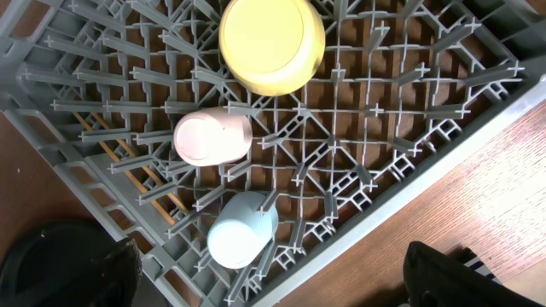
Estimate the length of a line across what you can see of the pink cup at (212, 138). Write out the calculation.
Actual size ≈ 6.1 cm
Edge pixels: (208, 108), (217, 164)
Size in pixels = sqrt((217 - 208)^2 + (164 - 108)^2) = 57 px
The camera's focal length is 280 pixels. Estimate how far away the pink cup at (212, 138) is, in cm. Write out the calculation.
Distance = focal length * actual size / size in pixels = 280 * 6.1 / 57 = 30.0 cm
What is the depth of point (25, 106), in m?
0.37
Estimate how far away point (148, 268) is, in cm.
34.2
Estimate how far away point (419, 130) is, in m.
0.34
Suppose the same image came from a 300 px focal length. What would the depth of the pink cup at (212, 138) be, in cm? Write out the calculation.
Distance = focal length * actual size / size in pixels = 300 * 6.1 / 57 = 32.1 cm
